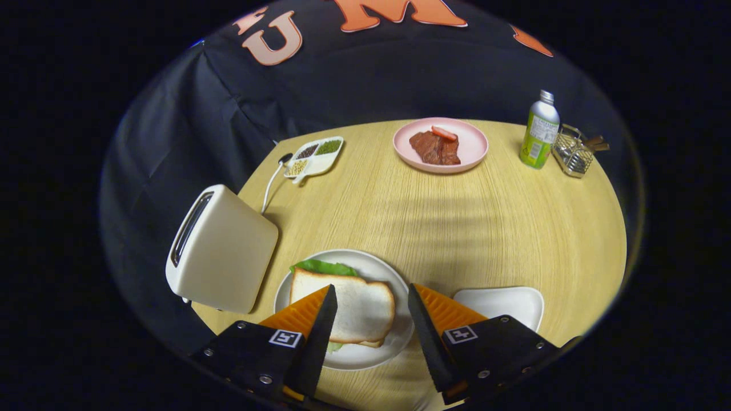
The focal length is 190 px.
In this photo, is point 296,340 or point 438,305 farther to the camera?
point 438,305

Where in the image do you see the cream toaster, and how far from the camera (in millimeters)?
(220, 251), 204 millimeters

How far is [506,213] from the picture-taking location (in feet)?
0.805

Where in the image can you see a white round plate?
(381, 268)

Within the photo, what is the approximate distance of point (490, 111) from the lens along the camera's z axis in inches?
16.07

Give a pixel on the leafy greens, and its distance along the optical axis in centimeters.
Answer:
[324,267], 24.4 centimeters

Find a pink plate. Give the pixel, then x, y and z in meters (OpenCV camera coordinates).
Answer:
(468, 151), at (0.210, -0.151, 0.343)

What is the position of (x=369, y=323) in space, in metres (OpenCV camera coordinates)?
(-0.002, 0.149, 0.184)

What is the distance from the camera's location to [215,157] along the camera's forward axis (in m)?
0.701

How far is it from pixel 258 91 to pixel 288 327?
103.3cm

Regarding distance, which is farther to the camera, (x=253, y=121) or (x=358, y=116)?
(x=253, y=121)

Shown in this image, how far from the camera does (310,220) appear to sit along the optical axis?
0.352 meters

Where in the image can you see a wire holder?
(573, 151)

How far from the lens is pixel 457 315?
8.8 cm

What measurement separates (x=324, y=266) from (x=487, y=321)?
0.220 metres

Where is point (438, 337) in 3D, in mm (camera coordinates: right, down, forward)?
(34, 72, 70)

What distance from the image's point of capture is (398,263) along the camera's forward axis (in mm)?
256

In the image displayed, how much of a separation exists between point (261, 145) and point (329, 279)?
96.8cm

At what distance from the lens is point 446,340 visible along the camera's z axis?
0.062 m

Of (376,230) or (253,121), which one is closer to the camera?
(376,230)

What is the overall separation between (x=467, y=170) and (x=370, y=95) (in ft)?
1.530

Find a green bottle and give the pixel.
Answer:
(540, 131)

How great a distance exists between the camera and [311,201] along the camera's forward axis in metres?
0.386
